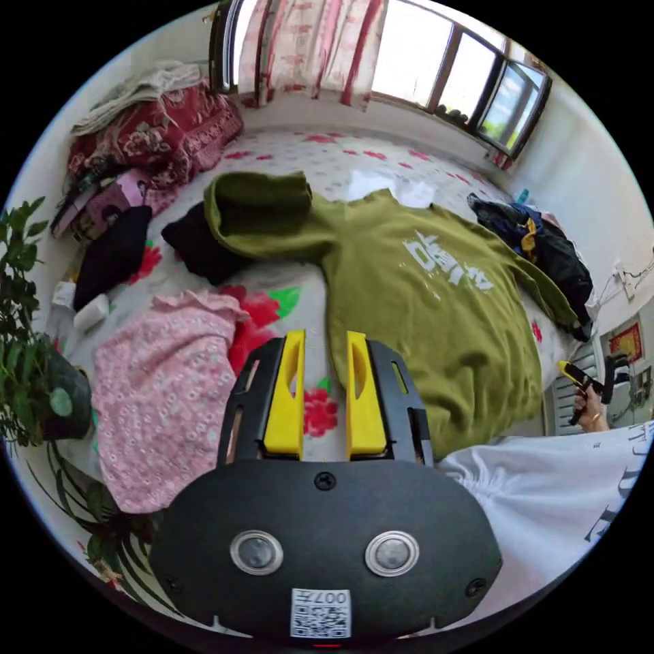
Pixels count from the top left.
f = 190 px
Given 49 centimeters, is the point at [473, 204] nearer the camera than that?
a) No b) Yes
a

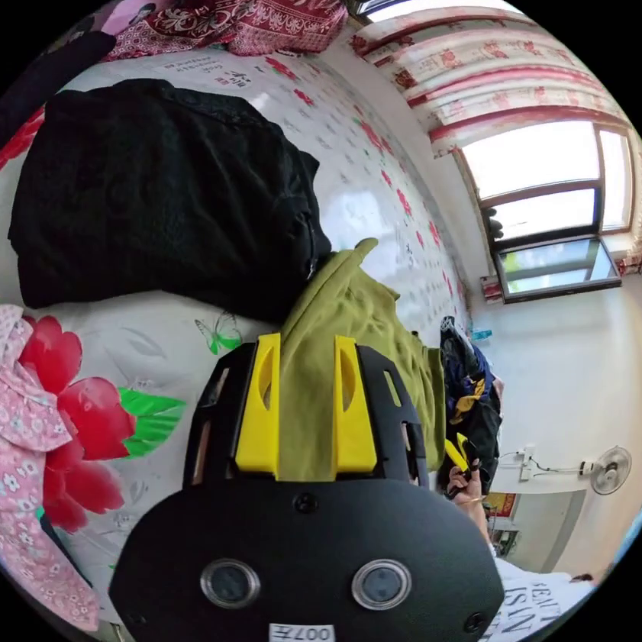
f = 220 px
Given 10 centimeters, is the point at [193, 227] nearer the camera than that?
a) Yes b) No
b

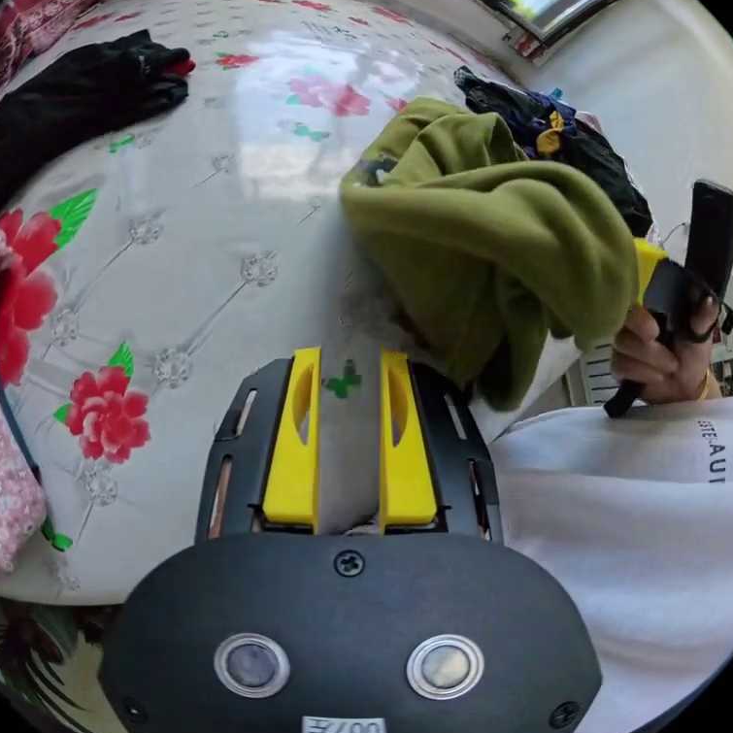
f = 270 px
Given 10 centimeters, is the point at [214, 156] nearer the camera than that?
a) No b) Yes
a

